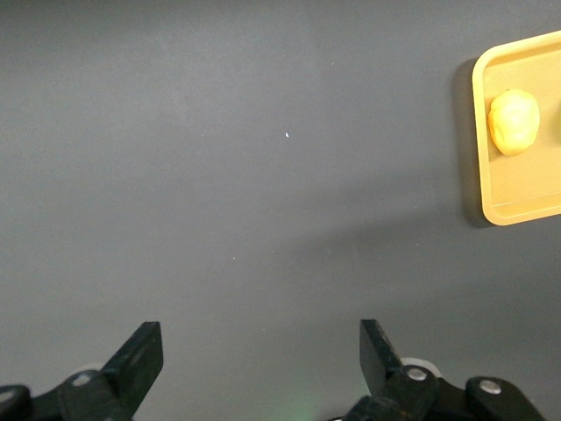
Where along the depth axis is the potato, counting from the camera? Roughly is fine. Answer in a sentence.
The distance between the lens and the potato is 469 mm.
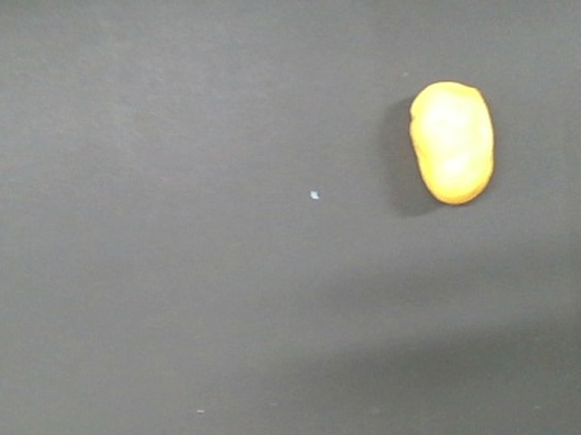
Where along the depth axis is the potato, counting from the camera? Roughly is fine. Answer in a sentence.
The distance between the lens and the potato is 439 mm.
